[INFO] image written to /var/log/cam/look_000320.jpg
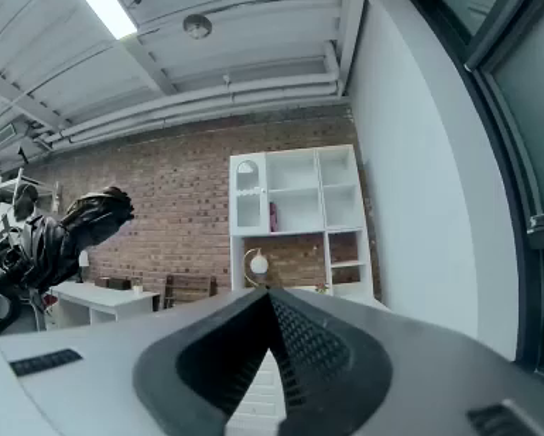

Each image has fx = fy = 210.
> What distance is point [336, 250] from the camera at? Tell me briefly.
Maybe 1.81 m.
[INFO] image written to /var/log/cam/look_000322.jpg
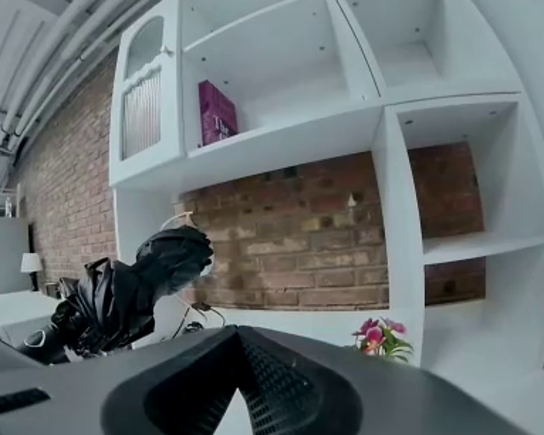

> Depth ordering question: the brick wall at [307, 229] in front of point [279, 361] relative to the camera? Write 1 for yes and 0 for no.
0
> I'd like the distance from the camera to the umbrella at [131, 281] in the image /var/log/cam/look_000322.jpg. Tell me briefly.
Close to 0.19 m.
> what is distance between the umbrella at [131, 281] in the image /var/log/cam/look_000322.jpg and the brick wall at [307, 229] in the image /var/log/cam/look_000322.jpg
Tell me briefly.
Looks like 0.56 m.
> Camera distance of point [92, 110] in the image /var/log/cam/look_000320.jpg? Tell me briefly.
Close to 2.24 m.
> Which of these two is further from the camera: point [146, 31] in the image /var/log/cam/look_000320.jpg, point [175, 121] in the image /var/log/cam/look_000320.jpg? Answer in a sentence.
Point [175, 121] in the image /var/log/cam/look_000320.jpg is deeper.
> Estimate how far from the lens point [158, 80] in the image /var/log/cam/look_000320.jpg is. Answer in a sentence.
That's 1.82 m.
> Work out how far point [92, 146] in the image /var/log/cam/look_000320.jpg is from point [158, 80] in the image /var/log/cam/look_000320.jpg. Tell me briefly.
Somewhere around 1.59 m.
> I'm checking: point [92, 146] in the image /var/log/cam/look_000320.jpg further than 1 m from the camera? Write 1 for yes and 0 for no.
1
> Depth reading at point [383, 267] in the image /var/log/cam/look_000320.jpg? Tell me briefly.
1.63 m or so.
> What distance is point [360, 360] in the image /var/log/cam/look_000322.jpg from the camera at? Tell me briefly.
Maybe 0.07 m.
